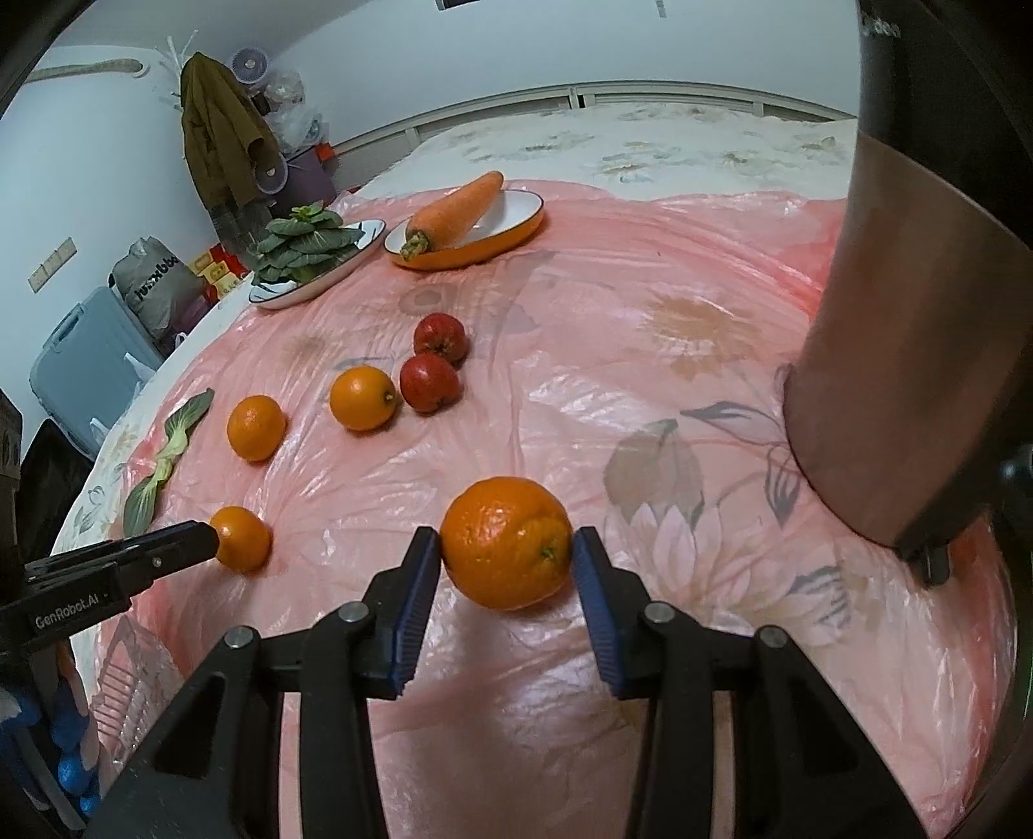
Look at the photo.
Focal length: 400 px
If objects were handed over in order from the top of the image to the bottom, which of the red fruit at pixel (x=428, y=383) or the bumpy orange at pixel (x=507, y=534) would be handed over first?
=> The red fruit
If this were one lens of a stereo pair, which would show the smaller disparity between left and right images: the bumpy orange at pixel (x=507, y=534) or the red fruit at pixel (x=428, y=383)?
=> The red fruit
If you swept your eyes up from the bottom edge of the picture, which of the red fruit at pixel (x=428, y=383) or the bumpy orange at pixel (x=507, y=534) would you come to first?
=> The bumpy orange
